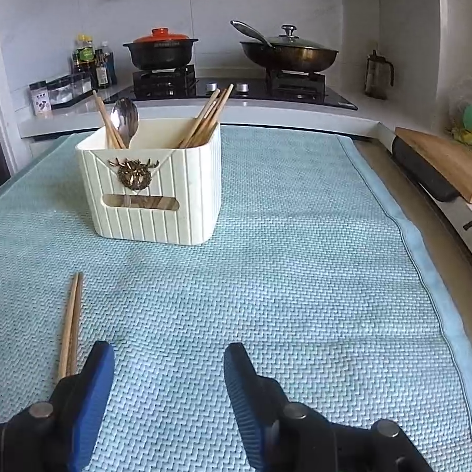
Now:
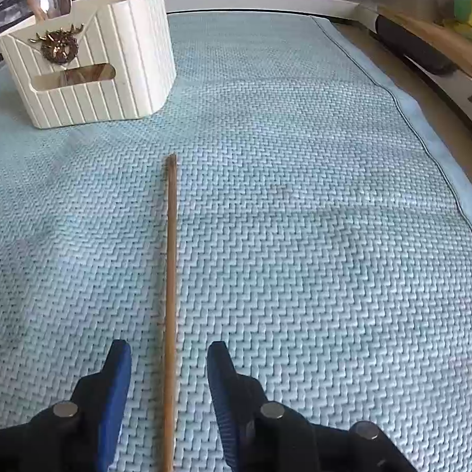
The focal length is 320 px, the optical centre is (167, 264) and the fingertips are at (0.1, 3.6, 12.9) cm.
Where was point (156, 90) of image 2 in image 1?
[208, 224]
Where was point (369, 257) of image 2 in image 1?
[362, 377]
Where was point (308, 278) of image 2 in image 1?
[316, 393]
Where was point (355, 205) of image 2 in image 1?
[356, 336]
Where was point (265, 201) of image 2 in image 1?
[289, 333]
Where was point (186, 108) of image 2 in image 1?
[230, 240]
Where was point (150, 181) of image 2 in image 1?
[203, 309]
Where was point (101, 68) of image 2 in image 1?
[166, 199]
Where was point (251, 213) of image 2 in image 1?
[279, 342]
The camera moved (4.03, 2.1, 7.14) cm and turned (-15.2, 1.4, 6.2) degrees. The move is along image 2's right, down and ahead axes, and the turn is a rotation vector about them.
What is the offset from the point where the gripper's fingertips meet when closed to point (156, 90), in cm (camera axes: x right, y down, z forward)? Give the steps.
In image 1: (208, 224)
Lens distortion: too large to triangulate
Depth by eye ≈ 28.2 cm
Right of the camera ≈ -1.1 cm
Down from the camera ≈ -17.1 cm
From the fingertips = (right, down, depth) - fingertips = (-1.1, -17.1, 28.2) - (0.1, 3.6, 12.9) = (-1.2, -20.7, 15.3) cm
Between the fingers? no
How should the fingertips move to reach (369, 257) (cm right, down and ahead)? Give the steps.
In image 1: (362, 377)
Lens distortion: too large to triangulate
Depth by eye ≈ 17.4 cm
Right of the camera ≈ 12.9 cm
Down from the camera ≈ -0.4 cm
From the fingertips = (right, down, depth) - fingertips = (12.9, -0.4, 17.4) - (0.1, 3.6, 12.9) = (12.8, -4.0, 4.5) cm
Between the fingers? no
